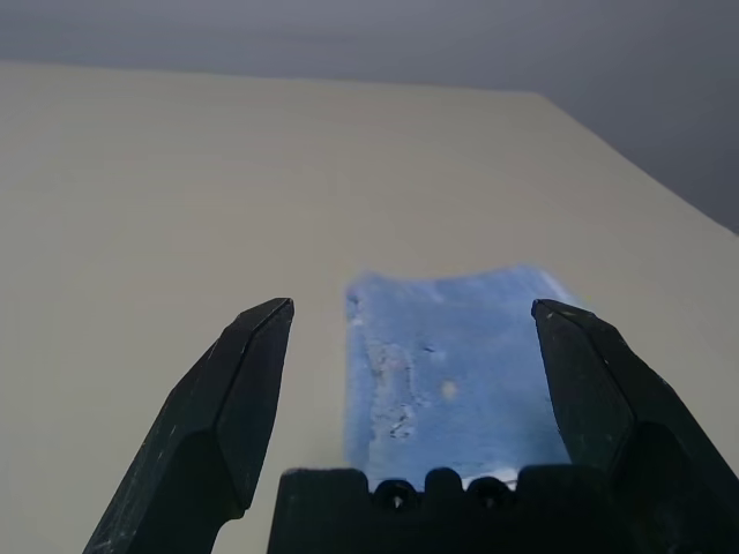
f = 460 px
From the camera, how far is the point at (203, 424) in inches? Tell me briefly. Looks like 3 inches.
Which is closer: the point at (124, 515), the point at (23, 111)? Answer in a sentence. The point at (124, 515) is closest.
Out of the point at (603, 150) and the point at (423, 88), which is closer in? Answer in a sentence. The point at (603, 150) is nearer.
distance camera the point at (514, 97)
(Unit: inches) Tell me briefly. Looks like 35 inches.
What depth would a depth sensor at the camera report for the point at (590, 365) in inches? Answer in a sentence. It's about 4 inches away.
